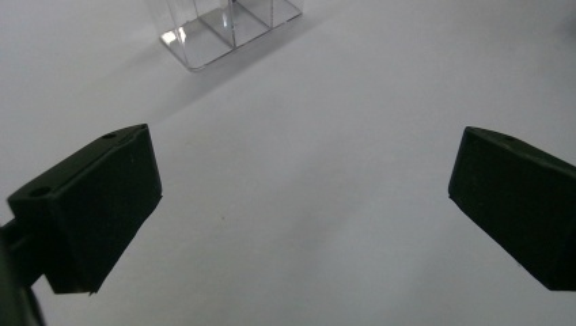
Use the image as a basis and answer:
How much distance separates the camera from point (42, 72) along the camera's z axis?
0.766ft

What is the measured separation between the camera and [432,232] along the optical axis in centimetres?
18.3

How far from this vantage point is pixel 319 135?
217mm

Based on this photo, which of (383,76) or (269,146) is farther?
(383,76)

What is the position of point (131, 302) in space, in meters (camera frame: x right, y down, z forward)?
(-0.084, 0.074, 0.157)

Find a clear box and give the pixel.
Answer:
(227,27)

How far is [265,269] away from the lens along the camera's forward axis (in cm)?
16.8

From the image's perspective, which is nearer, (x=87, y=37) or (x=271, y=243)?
(x=271, y=243)

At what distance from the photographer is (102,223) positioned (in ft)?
0.218

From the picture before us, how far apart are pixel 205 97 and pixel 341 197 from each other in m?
0.129

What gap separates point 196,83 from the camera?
0.774 ft

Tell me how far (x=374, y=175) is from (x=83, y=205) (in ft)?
0.569

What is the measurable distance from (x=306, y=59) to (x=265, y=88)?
0.049 metres

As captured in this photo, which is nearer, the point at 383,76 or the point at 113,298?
the point at 113,298

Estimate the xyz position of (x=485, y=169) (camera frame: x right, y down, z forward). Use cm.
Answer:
(5.3, 0.2, 7.8)

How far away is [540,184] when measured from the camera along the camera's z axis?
65 millimetres

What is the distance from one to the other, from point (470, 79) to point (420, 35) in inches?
2.49

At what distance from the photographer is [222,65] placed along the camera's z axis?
0.810 ft
